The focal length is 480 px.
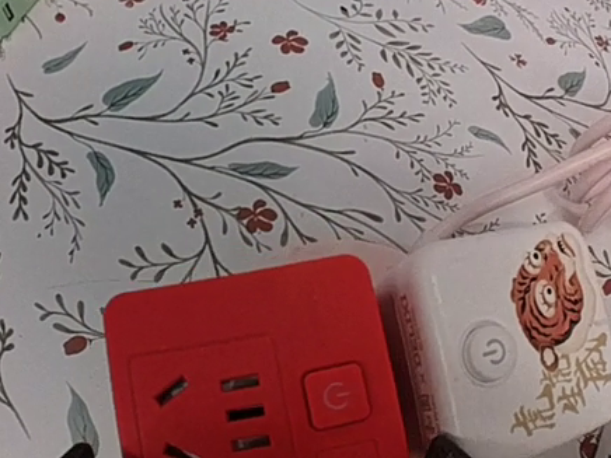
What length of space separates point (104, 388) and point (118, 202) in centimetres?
7.8

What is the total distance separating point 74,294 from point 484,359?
0.155 metres

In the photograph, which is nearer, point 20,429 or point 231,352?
point 231,352

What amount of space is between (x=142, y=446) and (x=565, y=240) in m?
0.107

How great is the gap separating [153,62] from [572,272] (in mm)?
202

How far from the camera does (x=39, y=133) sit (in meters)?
0.198

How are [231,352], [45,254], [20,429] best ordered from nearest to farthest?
[231,352] → [20,429] → [45,254]

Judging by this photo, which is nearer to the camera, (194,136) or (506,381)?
(506,381)

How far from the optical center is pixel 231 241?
0.194 meters

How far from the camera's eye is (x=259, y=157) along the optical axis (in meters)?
0.207

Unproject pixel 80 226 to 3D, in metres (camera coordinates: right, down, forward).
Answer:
(-0.095, -0.001, 0.187)

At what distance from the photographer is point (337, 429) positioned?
0.086 meters

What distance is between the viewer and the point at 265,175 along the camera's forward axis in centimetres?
20.5

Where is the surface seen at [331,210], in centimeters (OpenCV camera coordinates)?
(1.1, -0.8, 20.3)

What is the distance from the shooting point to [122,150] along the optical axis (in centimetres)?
20.0

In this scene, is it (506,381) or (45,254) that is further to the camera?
(45,254)

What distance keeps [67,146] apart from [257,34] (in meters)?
0.110

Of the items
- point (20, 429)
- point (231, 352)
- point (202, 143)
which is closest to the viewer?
point (231, 352)

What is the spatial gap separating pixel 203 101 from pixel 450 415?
6.86 inches

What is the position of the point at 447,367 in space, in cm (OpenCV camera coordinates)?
(3.0, 2.9, 9.5)

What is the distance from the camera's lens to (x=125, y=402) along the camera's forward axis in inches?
3.34

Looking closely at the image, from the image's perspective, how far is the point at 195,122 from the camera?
8.24 inches

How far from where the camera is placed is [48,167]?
0.194 meters
